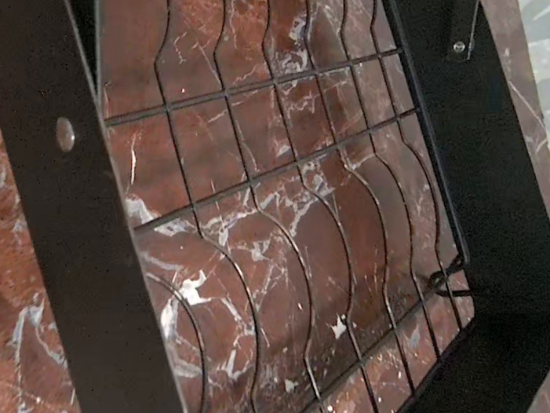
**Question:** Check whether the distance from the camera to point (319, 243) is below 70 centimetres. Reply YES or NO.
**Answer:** YES.

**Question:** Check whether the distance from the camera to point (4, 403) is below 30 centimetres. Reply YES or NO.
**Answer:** YES.

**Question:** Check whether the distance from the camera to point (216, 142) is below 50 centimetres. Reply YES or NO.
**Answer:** YES.

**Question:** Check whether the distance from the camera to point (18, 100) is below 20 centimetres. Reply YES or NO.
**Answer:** YES.

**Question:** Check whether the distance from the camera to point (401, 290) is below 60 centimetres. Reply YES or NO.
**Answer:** YES.

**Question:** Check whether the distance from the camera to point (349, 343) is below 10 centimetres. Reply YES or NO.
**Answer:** NO.

